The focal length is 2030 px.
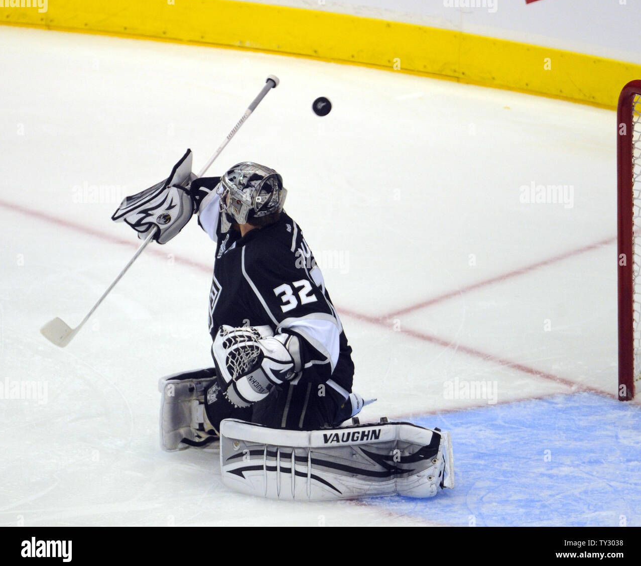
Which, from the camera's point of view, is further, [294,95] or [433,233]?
[294,95]

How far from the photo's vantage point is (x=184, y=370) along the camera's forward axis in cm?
707

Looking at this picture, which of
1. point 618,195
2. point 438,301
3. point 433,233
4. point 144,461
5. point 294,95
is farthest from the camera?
point 294,95

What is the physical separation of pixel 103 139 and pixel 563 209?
2.71m

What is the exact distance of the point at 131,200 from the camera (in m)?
6.11

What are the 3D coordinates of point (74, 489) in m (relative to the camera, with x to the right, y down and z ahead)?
(-0.65, 0.55, 5.39)

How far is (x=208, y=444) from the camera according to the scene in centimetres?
594

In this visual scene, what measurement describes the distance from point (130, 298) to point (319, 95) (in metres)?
5.85

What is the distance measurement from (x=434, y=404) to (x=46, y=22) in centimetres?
890

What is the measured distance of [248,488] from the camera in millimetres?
5336

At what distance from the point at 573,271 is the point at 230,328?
171 inches

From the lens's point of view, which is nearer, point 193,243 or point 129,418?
point 129,418

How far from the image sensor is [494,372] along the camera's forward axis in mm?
7324

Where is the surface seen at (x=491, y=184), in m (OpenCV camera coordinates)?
(0.99, -0.57, 11.76)

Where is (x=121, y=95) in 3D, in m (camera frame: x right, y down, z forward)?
(-1.29, -1.22, 13.23)

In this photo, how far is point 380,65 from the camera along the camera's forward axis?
49.7ft

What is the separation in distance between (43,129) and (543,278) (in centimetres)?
387

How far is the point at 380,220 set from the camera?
410 inches

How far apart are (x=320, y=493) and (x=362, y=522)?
272mm

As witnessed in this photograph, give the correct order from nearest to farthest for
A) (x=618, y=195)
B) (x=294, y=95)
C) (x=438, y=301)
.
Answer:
(x=618, y=195) → (x=438, y=301) → (x=294, y=95)

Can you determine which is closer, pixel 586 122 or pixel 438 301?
pixel 438 301

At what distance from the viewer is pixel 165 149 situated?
38.5 ft

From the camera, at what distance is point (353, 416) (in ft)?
19.8
